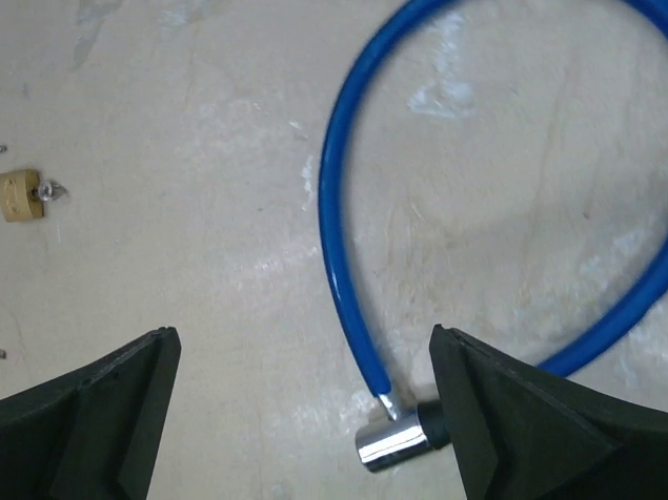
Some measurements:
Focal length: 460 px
How big is the gap between the gripper tips and the small brass padlock seen at (25,190)?
A) 0.286 m B) 0.495 m
Answer:
A)
